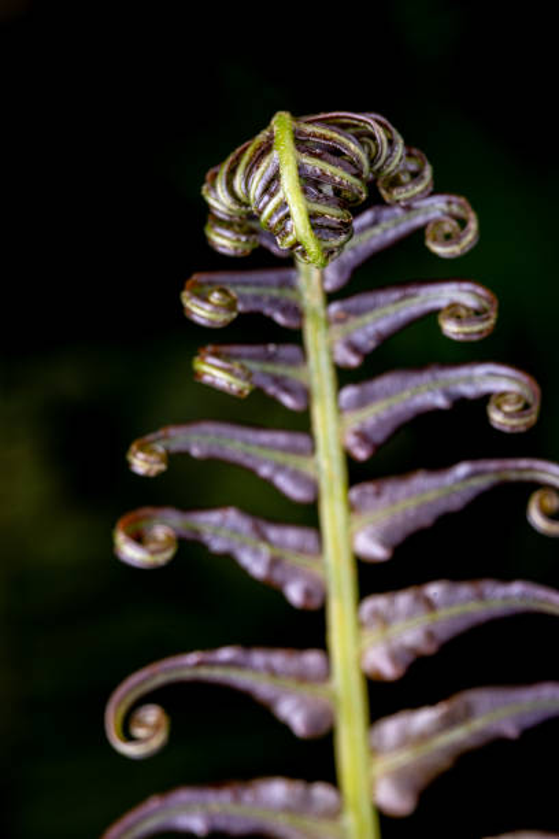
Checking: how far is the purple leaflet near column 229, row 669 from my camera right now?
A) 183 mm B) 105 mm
A
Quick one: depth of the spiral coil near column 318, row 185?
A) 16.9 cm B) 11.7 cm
A
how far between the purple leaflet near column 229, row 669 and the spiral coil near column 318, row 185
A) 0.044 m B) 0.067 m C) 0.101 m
B
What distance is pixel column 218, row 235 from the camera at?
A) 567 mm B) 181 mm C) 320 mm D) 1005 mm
B
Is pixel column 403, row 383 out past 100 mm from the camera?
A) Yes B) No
A
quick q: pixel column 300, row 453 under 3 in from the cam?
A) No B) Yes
A
